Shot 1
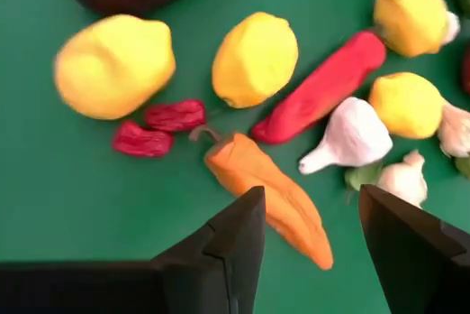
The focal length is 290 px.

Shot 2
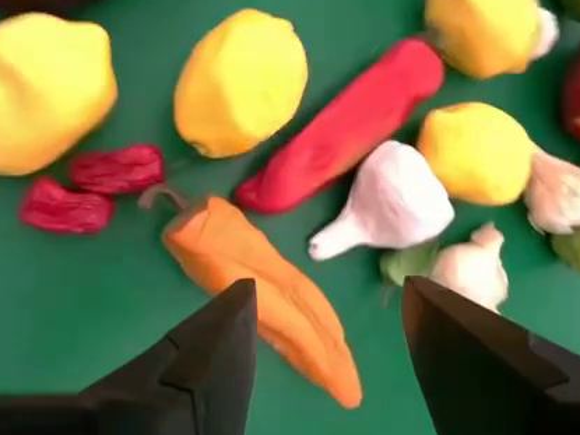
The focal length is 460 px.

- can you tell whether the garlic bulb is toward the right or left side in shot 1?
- Right
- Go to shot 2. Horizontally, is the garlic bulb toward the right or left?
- Right
